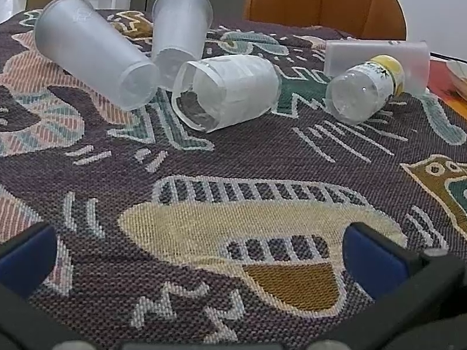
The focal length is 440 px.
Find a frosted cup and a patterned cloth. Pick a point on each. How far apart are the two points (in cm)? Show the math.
Frosted cup: pixel (75, 37), depth ≈ 44.4 cm
Patterned cloth: pixel (192, 237), depth ≈ 29.5 cm
Difference in the image plane ≈ 21.3 cm
Depth difference = 44.4 - 29.5 = 14.9 cm
Straight-line distance = √(difference in the image plane² + depth difference²) = √(21.3² + 14.9²) = 26.0 cm
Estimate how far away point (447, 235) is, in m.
0.333
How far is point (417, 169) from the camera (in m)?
0.421
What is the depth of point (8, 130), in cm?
37.3
